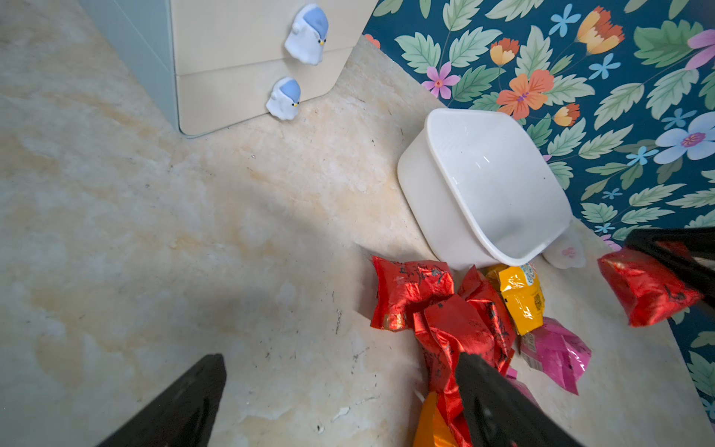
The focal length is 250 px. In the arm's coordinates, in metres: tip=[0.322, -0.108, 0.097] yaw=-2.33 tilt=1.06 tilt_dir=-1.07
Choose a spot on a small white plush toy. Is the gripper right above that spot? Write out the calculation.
Small white plush toy: at (309, 31)
Where the gripper would land: (283, 369)
Offset right in the picture ≈ -0.032 m (measured parallel to the ground, though from here the point appears right of the landing spot)
Offset up in the picture ≈ 0.185 m
Picture right, in the arm's axes = (cos(yaw), sin(yaw)) = (cos(-2.33), sin(-2.33)) = (-0.688, -0.725)
Picture up, in the arm's axes = (-sin(yaw), cos(yaw)) = (0.725, -0.688)
Move = offset right × picture right + offset up × picture up = -0.032 × (-0.688, -0.725) + 0.185 × (0.725, -0.688) = (0.156, -0.104) m
Target = tip + move = (0.322, -0.108) + (0.156, -0.104) = (0.478, -0.212) m
Length of the move = √(0.156² + (-0.104)²) = 0.187 m
Lined up (within 0.02 m)? 0.187 ≥ 0.02, so no
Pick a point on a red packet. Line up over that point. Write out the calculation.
Red packet: at (413, 284)
Where the gripper would land: (283, 369)
Offset right in the picture ≈ 0.086 m
Offset up in the picture ≈ 0.054 m
Picture right, in the arm's axes = (cos(yaw), sin(yaw)) = (cos(-2.33), sin(-2.33)) = (-0.688, -0.725)
Picture up, in the arm's axes = (-sin(yaw), cos(yaw)) = (0.725, -0.688)
Move = offset right × picture right + offset up × picture up = 0.086 × (-0.688, -0.725) + 0.054 × (0.725, -0.688) = (-0.020, -0.100) m
Target = tip + move = (0.322, -0.108) + (-0.020, -0.100) = (0.302, -0.208) m
Length of the move = √((-0.020)² + (-0.100)²) = 0.102 m
Lined up to begin with (within 0.02 m)? 0.102 ≥ 0.02, so no
